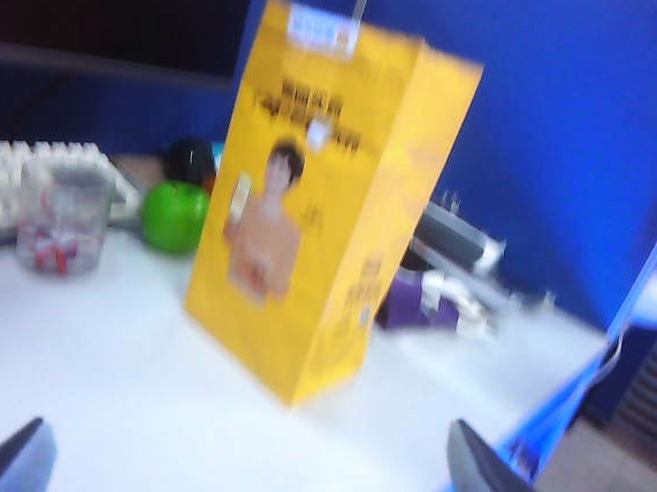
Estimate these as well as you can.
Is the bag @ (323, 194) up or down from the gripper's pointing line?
To aim directly at the bag @ (323, 194), the end effector must shift, in its own frame, down.

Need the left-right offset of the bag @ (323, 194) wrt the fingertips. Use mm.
The TCP must translate sideways to align with the bag @ (323, 194), by 25 mm right.

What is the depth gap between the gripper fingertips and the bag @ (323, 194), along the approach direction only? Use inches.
The fingertips would draw even with the bag @ (323, 194) after a forward move of 10.7 in.

